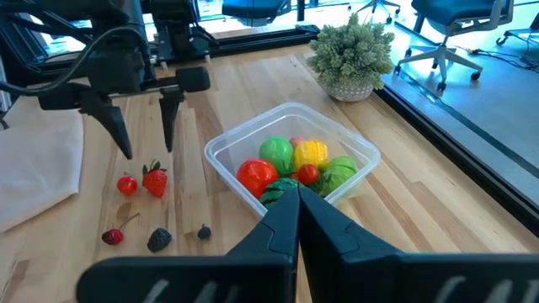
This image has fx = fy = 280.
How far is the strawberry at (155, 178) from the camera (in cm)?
36.2
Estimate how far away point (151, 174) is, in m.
0.373
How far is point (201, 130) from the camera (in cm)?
48.6
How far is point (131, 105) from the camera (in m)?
0.550
